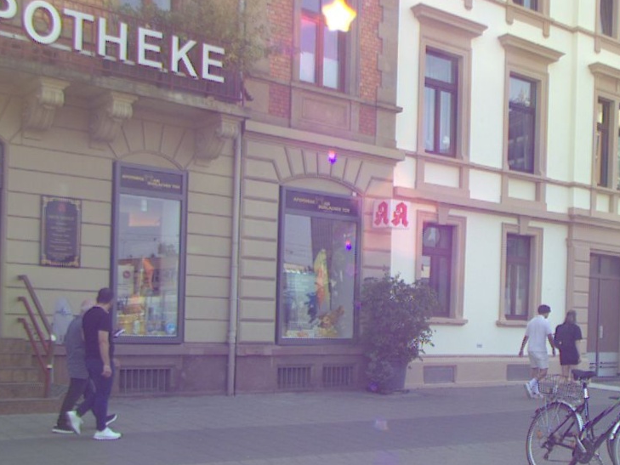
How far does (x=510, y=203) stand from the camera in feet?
60.8

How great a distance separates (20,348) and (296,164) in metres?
5.71

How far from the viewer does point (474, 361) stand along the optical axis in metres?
17.7

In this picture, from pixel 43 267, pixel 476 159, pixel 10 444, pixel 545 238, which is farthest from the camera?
pixel 545 238

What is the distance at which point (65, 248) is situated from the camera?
12948mm

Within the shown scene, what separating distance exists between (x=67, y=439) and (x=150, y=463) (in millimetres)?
1648

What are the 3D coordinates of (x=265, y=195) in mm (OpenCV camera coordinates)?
(-749, -612, 14958)

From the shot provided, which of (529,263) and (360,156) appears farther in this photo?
(529,263)

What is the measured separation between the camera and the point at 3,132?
12.6 meters

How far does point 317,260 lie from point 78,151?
496cm

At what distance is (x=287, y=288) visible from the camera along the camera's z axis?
51.9 feet

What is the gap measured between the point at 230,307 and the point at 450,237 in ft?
18.9

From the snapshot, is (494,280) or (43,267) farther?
(494,280)

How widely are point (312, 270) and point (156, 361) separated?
3.76 meters

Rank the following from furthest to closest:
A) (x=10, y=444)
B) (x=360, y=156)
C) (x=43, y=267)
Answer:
(x=360, y=156), (x=43, y=267), (x=10, y=444)

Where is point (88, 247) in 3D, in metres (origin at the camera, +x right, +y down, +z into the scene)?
(-3.36, 0.24, 13.19)

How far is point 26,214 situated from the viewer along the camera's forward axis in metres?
12.7

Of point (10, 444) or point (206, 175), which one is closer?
point (10, 444)

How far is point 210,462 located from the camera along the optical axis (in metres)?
8.08

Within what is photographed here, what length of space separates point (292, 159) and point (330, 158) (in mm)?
858

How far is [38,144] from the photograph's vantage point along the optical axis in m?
12.9

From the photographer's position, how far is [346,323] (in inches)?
641

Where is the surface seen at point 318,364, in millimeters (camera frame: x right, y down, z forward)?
(159, 2331, 15369)
